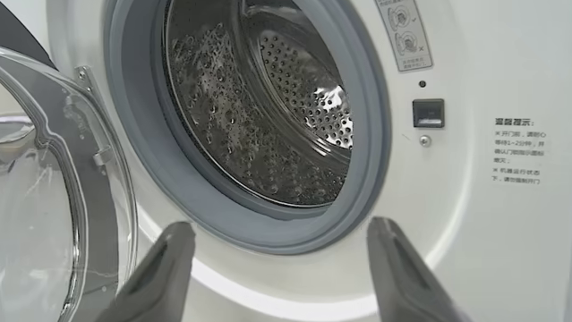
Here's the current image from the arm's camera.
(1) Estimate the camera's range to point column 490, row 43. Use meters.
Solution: 0.276
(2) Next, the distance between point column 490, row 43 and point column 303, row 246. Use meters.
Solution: 0.283
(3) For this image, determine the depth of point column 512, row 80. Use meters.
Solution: 0.278
